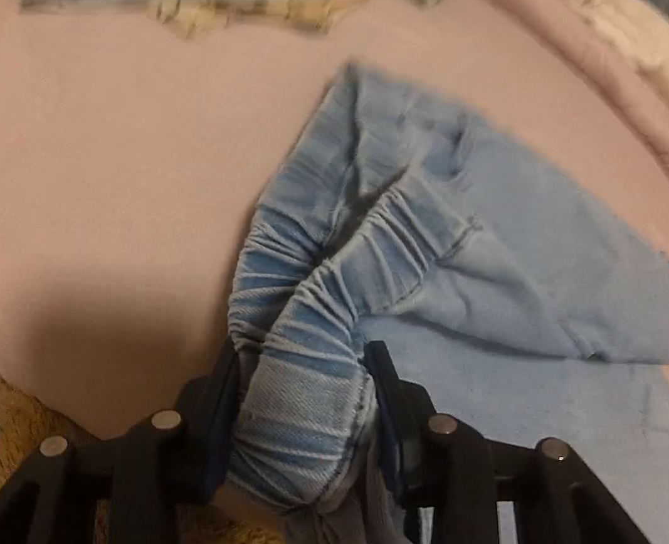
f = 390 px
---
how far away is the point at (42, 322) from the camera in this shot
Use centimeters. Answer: Roughly 11.4 centimetres.
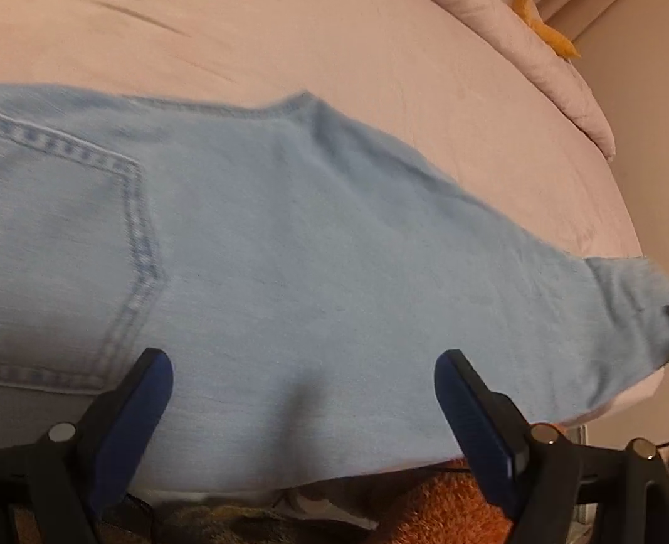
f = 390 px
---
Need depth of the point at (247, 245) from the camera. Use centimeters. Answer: Roughly 18.1 centimetres.
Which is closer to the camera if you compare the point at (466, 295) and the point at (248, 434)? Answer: The point at (248, 434).
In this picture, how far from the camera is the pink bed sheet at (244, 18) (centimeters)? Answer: Roughly 26.0 centimetres.
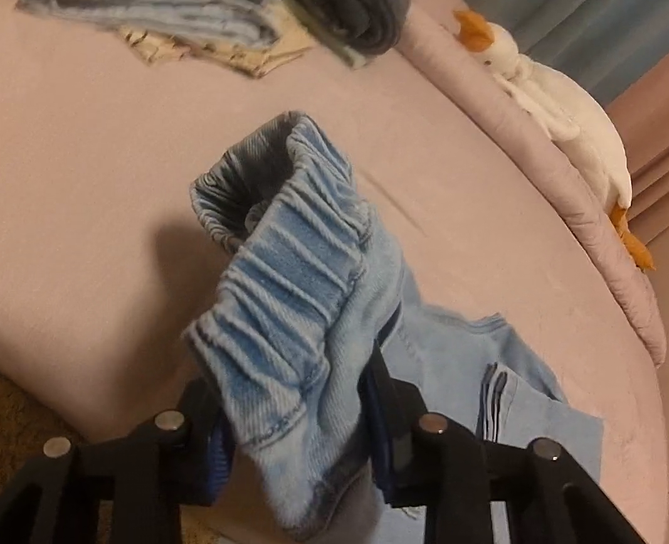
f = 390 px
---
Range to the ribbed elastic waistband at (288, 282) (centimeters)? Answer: Roughly 9.2 centimetres.
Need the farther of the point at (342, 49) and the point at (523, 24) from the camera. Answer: The point at (523, 24).
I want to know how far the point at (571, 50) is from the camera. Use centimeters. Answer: Roughly 108.2 centimetres.
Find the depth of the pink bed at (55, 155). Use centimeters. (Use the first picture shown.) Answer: Roughly 13.6 centimetres.
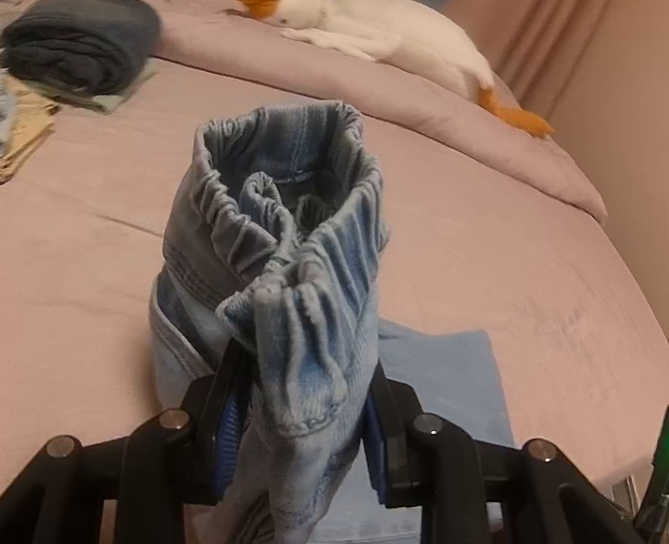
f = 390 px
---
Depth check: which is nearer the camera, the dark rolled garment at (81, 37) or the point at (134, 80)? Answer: The dark rolled garment at (81, 37).
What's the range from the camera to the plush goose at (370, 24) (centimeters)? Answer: Roughly 77.2 centimetres.
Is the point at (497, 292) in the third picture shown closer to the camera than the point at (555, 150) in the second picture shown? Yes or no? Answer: Yes.
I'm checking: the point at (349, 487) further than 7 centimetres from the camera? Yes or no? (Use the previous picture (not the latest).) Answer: Yes.
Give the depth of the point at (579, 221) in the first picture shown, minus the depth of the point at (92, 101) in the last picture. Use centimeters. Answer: -12.2 centimetres.
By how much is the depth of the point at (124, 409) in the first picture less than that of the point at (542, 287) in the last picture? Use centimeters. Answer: 41.7 centimetres.
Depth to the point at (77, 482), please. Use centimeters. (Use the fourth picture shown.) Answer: Roughly 5.4 centimetres.
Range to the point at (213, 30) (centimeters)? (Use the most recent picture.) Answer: Roughly 56.1 centimetres.
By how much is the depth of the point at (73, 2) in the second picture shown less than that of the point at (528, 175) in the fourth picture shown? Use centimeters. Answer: 65.0 centimetres.
